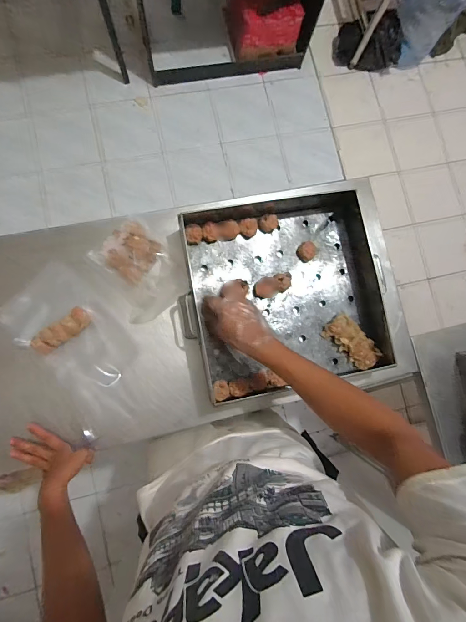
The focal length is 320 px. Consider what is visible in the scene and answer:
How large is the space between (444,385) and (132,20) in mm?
2067

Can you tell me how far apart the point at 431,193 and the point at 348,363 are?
1645 millimetres

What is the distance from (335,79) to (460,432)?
6.446ft

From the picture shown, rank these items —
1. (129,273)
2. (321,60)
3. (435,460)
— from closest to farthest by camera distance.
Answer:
(435,460)
(129,273)
(321,60)

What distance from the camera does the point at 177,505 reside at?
0.419 meters

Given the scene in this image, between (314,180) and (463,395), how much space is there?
120.1cm

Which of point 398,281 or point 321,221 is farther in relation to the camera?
point 398,281

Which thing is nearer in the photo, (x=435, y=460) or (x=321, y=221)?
(x=435, y=460)

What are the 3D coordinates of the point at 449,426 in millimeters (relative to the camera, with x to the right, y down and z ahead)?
(523, 280, 769)

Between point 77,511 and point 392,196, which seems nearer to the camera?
point 77,511

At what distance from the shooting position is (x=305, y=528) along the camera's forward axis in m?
0.308

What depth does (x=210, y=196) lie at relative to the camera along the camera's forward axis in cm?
162.7

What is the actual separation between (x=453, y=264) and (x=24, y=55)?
104.42 inches

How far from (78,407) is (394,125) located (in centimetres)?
210.7

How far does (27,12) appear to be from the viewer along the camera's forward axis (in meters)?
1.751

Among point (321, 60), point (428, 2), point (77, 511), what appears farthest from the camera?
point (321, 60)

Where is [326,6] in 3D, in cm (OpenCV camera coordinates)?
(49.9, -162.2, 169.8)

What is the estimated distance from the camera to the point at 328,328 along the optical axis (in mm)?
735

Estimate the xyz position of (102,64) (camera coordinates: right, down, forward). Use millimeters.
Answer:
(-671, -1266, 1639)

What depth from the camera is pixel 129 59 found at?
1.597 metres

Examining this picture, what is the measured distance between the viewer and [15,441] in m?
0.654

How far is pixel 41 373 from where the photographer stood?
0.672m

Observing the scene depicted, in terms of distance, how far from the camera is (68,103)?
5.152ft
